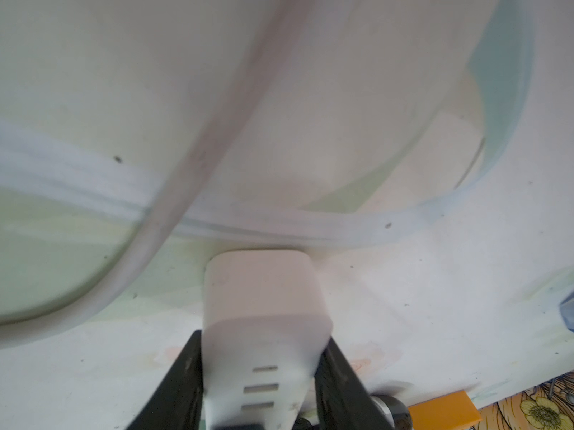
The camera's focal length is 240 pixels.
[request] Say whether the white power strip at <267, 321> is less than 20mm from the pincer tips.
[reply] No.
